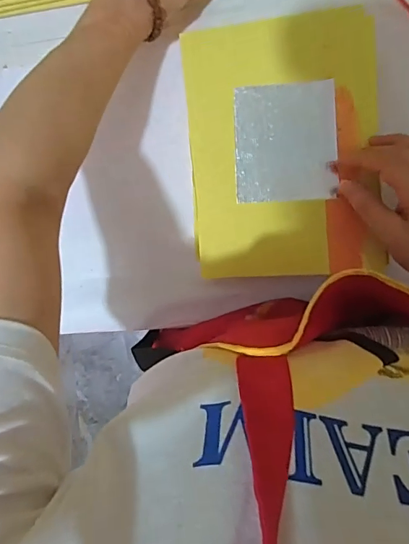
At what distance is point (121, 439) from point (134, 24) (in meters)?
0.302

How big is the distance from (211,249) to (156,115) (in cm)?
16.2

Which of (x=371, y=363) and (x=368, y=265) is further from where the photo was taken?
(x=368, y=265)

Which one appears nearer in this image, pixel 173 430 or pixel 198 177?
pixel 173 430

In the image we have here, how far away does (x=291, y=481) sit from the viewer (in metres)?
0.183

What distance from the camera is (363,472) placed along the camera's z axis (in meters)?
0.191

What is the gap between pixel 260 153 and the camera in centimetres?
38.5

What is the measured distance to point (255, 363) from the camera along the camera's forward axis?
0.705ft

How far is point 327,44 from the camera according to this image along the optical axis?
1.190 feet

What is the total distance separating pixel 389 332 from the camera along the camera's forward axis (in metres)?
0.262

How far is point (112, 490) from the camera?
0.577 feet

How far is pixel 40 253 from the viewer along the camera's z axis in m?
0.234

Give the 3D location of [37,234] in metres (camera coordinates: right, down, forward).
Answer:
(-0.096, -0.022, 0.237)

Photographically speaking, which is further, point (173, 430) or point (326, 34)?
point (326, 34)

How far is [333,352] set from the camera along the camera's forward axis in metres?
0.241

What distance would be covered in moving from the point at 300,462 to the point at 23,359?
125 mm

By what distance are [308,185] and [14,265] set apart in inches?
10.41

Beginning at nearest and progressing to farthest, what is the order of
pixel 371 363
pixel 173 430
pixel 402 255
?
pixel 173 430
pixel 371 363
pixel 402 255

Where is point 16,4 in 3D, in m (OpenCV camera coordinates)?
(-0.199, -0.284, 0.407)

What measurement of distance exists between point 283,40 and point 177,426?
32.9cm

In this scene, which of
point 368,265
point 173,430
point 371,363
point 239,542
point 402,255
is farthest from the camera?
point 368,265

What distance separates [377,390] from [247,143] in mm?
244

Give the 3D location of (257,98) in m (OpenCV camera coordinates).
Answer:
(0.047, -0.158, 0.378)
